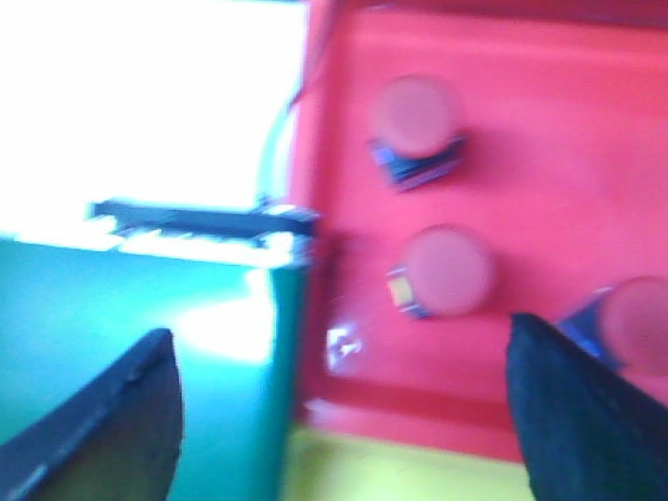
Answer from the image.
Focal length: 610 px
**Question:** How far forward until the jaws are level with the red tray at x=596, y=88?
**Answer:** approx. 24.4 cm

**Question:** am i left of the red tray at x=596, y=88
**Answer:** yes

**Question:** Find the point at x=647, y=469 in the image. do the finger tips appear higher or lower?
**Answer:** higher

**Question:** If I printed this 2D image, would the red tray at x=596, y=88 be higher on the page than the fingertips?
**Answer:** yes

